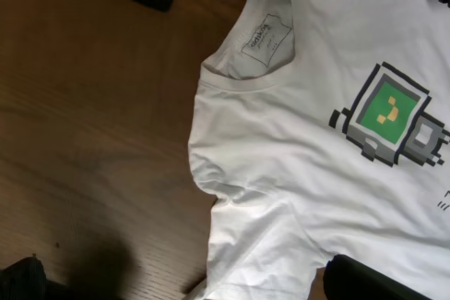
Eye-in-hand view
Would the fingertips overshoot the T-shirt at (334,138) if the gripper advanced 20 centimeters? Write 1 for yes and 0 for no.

0

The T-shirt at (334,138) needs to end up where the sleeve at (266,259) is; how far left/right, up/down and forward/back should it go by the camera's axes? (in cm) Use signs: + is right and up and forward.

[-8, -15, 1]

